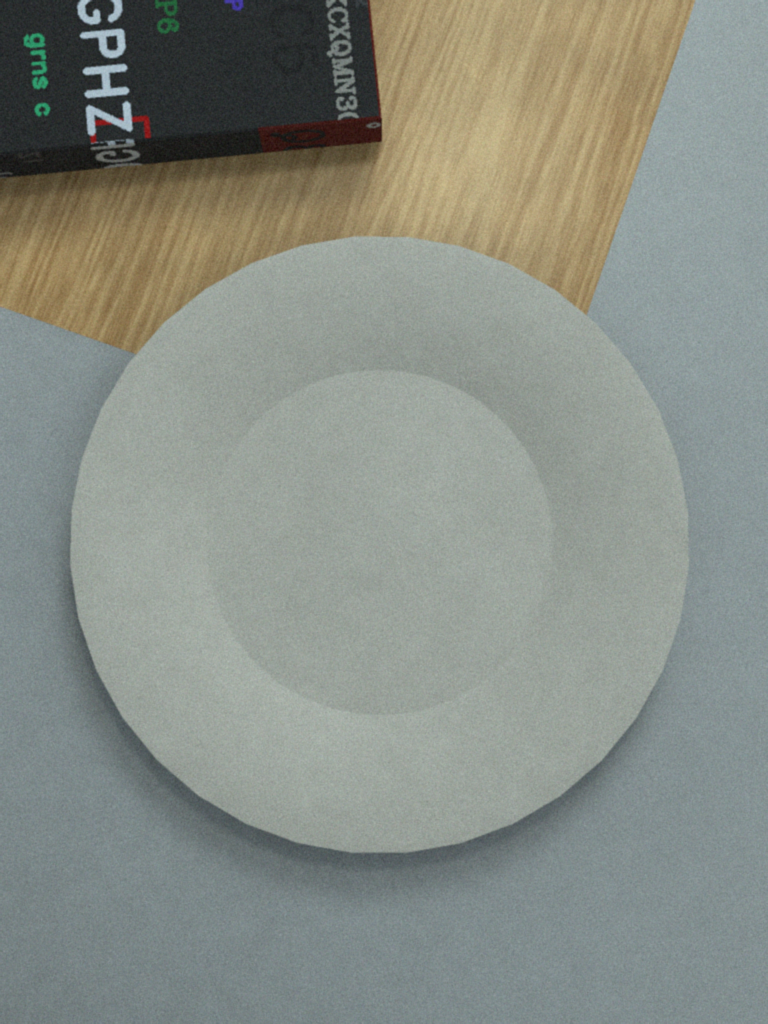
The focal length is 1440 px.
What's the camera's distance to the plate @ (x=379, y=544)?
49.3 cm
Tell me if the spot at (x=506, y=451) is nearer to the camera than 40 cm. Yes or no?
no
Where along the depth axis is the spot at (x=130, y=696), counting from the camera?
47.8 cm
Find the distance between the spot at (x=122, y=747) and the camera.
49.1 cm
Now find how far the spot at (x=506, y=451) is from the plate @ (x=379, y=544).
5.4 cm
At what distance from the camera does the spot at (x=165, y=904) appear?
48.6 cm
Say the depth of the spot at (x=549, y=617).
48.9 cm
